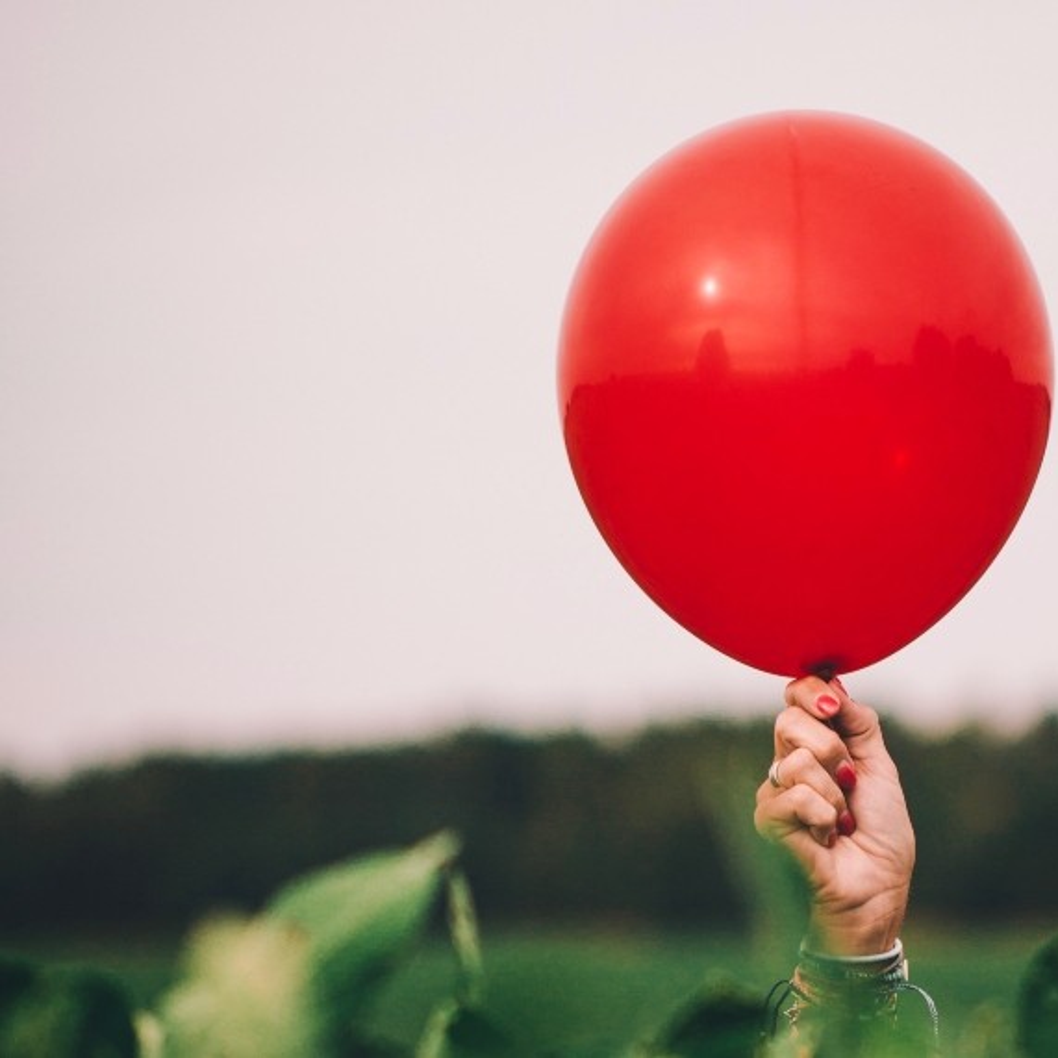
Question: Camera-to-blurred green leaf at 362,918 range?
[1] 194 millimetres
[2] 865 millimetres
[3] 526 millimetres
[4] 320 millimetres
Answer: [2]

